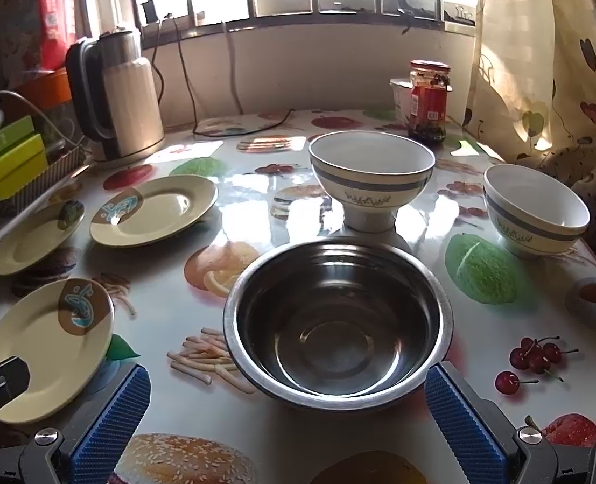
what is the distance from camera to point (353, 23) minus the distance to the steel bowl at (338, 321)
(in inches)
Answer:
Just about 15 inches.
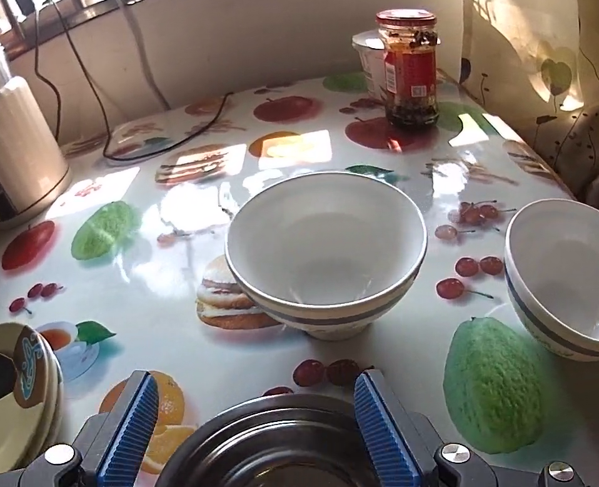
what is the distance from camera to the red-labelled jar at (407, 67) minus the distance to the large white bowl at (326, 259)
(in inches)
Answer:
Just about 5 inches.
